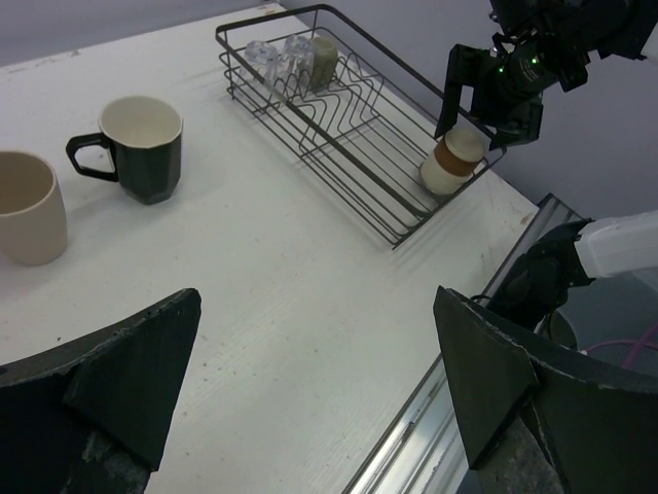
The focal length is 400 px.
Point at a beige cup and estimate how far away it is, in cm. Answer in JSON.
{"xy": [33, 215], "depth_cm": 35.1}
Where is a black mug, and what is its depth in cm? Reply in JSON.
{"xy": [140, 133], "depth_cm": 44.4}
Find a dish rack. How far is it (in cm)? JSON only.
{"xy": [362, 133], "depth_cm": 70.2}
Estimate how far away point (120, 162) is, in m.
0.43
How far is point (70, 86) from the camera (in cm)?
56.5
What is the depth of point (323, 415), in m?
0.43
